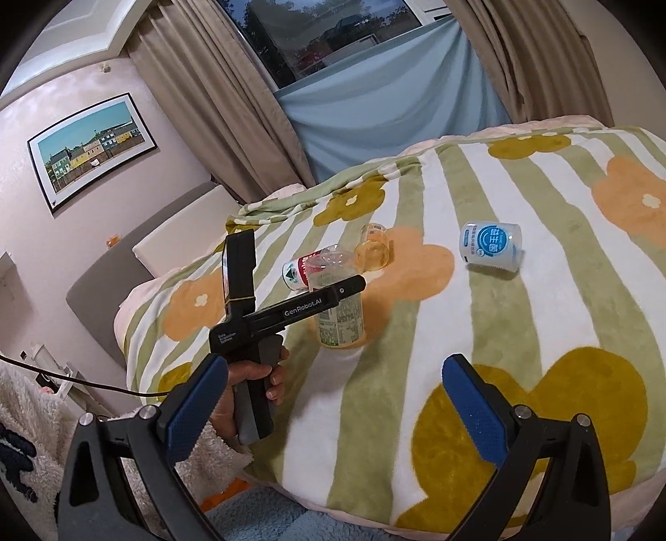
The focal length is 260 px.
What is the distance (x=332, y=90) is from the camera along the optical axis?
0.987 metres

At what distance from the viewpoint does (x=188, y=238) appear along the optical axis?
3.489 ft

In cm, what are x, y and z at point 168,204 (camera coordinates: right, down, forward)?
(-85.3, -40.9, 107.6)

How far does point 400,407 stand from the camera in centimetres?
21.7

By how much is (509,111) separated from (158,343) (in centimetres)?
151.5

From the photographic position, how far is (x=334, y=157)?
122.9cm

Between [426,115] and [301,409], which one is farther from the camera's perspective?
[426,115]

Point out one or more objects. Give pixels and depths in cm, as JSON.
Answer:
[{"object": "striped flower blanket", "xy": [520, 333], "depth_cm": 19.8}]

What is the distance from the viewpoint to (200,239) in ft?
3.642

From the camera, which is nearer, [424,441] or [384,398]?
[424,441]

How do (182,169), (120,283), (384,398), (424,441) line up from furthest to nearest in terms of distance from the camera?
(182,169) > (120,283) > (384,398) > (424,441)

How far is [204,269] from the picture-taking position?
0.827 meters

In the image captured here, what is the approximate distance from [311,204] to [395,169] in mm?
345

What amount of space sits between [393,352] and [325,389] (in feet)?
0.294

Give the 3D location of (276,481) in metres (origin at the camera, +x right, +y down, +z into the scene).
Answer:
(-0.065, 0.223, 0.222)

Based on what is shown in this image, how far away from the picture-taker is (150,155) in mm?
1025

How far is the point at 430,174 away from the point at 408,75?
2.317 feet

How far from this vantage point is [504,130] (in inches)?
24.88
